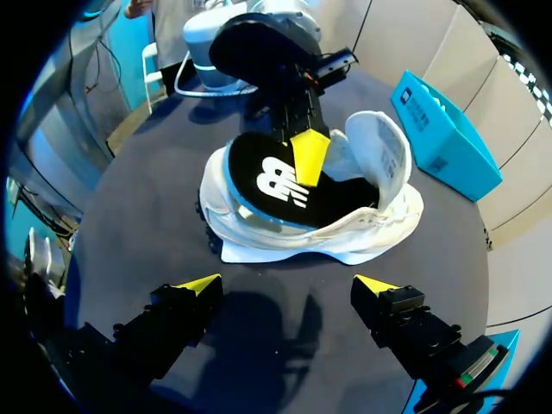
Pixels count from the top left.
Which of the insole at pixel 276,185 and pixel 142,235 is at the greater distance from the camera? pixel 142,235
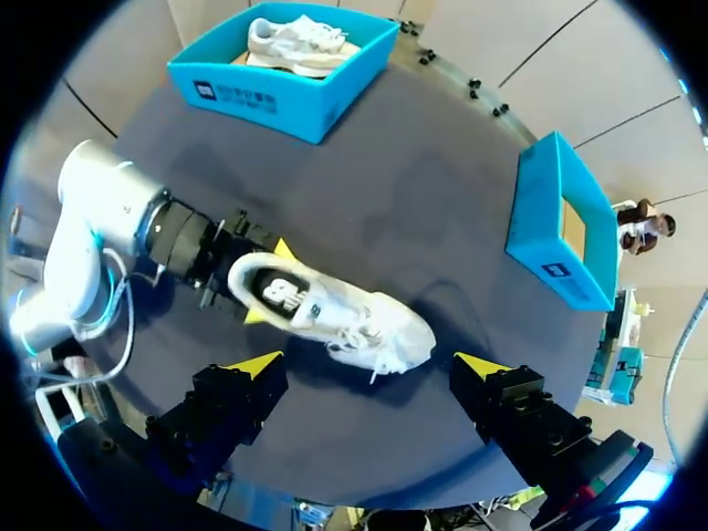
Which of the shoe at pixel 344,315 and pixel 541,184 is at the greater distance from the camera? pixel 541,184
